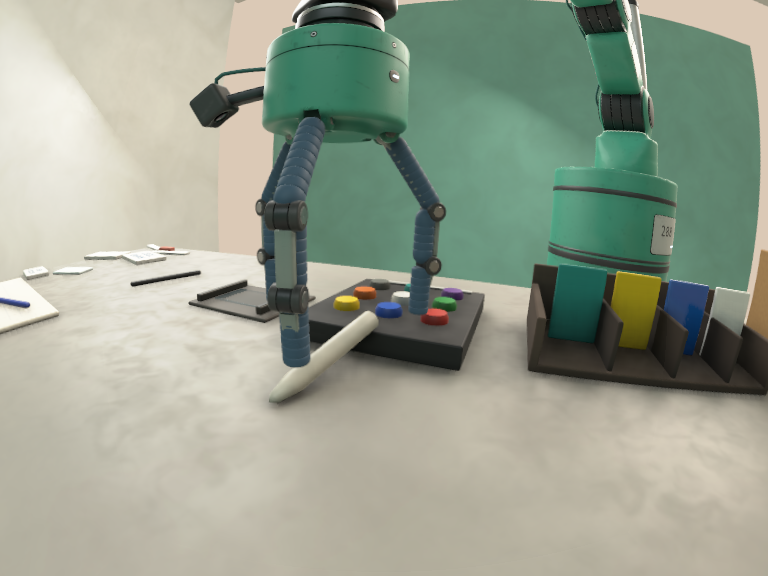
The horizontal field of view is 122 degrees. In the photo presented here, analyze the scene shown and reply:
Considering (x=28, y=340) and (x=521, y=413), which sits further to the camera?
(x=28, y=340)

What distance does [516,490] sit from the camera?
151 mm

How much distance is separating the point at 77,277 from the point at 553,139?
2804 millimetres

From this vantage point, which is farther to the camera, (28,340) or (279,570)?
(28,340)

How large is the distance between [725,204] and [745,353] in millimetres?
2921

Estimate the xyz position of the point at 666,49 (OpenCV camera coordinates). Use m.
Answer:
(2.214, -1.869, 1.769)

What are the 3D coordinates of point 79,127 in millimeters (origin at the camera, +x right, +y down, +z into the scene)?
(-1543, -813, 1242)

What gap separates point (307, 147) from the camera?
0.174 metres

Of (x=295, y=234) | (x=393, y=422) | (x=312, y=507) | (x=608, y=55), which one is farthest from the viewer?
(x=608, y=55)

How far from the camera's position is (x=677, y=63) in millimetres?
1766

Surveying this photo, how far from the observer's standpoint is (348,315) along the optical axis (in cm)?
33.7

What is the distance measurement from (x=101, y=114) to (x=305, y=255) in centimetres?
206.8

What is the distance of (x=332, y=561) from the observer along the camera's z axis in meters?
0.112

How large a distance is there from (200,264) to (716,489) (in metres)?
0.787

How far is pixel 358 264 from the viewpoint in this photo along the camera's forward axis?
10.260ft

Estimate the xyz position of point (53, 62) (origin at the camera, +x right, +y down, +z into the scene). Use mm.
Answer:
(-1603, -1093, 971)

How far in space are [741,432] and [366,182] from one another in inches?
117.19

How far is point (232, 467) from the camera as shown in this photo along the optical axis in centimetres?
15.9

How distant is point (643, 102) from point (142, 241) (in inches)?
92.44

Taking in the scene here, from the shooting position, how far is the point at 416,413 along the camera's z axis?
0.727 ft

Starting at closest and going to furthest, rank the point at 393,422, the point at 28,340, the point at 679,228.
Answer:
the point at 393,422 < the point at 28,340 < the point at 679,228

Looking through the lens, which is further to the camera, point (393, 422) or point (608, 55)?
point (608, 55)

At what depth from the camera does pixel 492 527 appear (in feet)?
0.425
